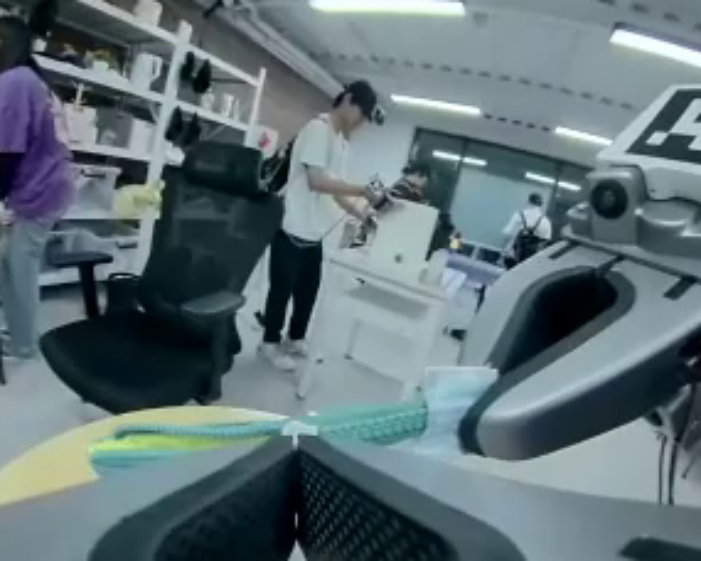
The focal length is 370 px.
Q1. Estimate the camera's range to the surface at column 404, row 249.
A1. 1.765 metres

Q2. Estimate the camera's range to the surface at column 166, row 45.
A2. 2.218 metres

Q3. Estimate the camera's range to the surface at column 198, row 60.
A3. 2.413 metres

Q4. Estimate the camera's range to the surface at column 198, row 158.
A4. 1.242 metres

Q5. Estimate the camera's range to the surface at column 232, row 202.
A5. 1.243 metres

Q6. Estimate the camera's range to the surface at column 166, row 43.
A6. 2.164 metres

